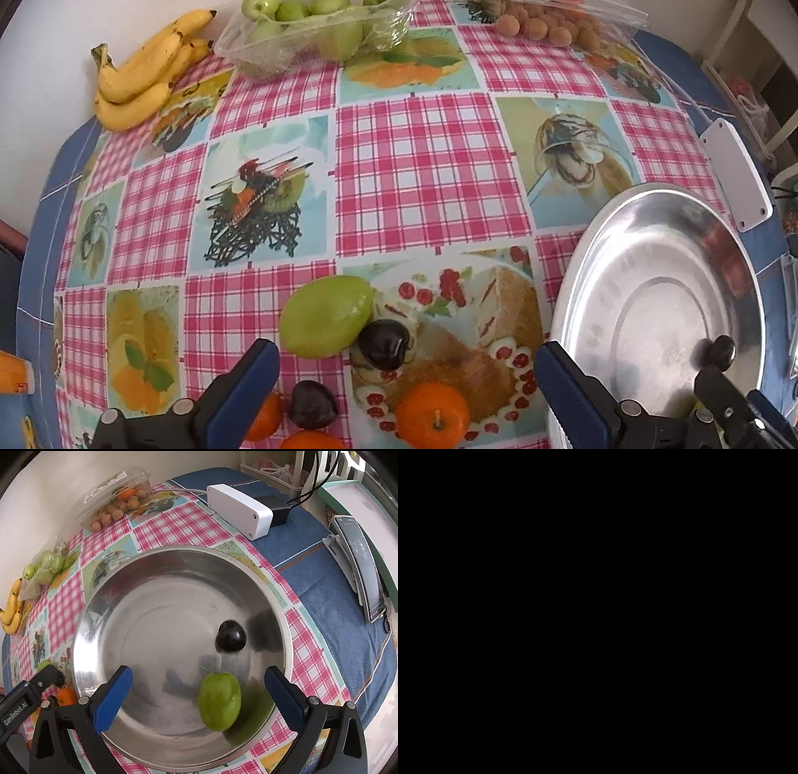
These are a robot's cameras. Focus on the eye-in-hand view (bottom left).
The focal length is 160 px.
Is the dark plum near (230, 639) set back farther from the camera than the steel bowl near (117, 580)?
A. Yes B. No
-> B.
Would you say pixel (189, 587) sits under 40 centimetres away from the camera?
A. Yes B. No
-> A.
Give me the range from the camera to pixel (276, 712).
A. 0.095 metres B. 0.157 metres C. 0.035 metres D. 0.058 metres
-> A.
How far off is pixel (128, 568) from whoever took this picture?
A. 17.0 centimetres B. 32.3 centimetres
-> A.
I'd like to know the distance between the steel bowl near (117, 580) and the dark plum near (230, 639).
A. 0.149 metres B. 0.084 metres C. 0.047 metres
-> A.
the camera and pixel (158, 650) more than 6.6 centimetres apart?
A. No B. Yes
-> B.
